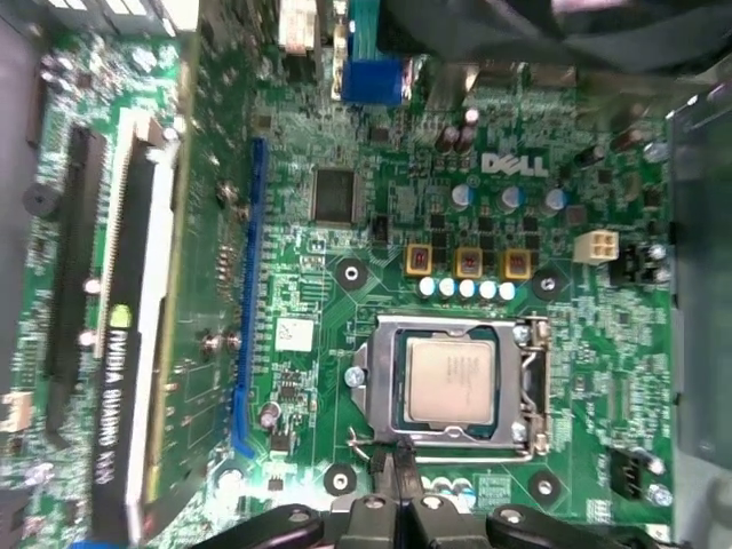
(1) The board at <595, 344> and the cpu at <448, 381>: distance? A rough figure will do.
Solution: 0.06 metres
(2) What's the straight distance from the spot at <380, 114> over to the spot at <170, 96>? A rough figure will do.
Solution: 0.08 metres
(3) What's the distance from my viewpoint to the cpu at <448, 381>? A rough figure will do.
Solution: 0.16 metres
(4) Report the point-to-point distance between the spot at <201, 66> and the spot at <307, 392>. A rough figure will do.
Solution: 0.11 metres
